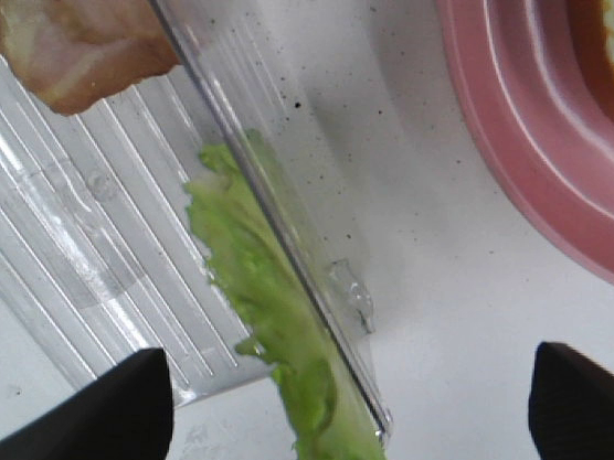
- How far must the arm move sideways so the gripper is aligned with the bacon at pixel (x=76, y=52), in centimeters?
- 7.8 centimeters left
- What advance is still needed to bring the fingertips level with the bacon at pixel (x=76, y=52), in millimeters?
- approx. 68 millimeters
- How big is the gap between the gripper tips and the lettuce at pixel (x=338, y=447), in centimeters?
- approx. 1.3 centimeters
